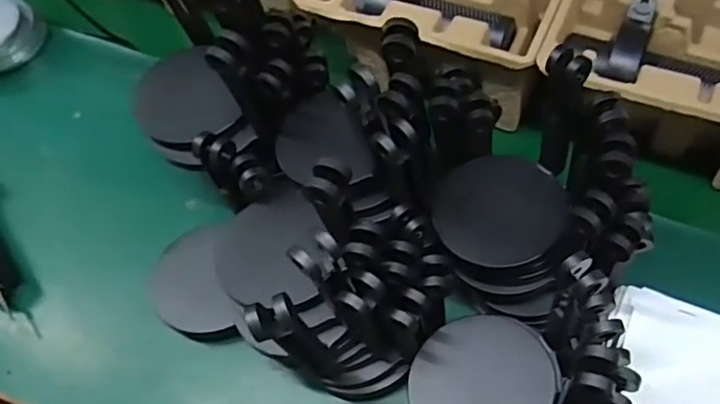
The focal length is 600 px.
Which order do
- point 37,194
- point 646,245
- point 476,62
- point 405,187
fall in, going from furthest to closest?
point 37,194
point 476,62
point 405,187
point 646,245

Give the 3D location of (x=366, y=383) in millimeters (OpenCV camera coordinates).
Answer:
(7, 140, 452)

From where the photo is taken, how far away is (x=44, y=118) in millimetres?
677

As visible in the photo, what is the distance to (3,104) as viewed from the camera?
69.2 cm

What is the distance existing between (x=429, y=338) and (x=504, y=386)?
0.062 meters

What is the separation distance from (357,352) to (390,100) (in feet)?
0.598

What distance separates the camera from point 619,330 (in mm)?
313

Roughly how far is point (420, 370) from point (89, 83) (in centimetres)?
48.9

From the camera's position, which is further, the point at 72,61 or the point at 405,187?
the point at 72,61

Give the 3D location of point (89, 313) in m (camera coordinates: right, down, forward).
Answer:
(-0.223, 0.099, 0.558)

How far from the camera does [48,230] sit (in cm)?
60.9

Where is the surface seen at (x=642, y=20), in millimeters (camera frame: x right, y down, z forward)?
(255, -164, 517)

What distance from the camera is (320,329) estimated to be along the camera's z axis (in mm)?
418

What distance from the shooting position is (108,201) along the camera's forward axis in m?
0.616

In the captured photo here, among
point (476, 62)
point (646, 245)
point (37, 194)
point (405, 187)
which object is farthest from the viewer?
point (37, 194)

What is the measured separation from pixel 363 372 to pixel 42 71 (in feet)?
1.614

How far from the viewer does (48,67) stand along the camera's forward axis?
718 mm

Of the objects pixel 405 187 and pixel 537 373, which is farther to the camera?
pixel 405 187

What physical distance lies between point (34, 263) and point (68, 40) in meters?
0.261

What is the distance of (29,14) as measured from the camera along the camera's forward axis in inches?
28.05

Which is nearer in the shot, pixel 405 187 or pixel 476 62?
pixel 405 187

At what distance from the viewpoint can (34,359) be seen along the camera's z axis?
53.7 centimetres

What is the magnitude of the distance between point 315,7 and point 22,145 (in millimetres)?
321
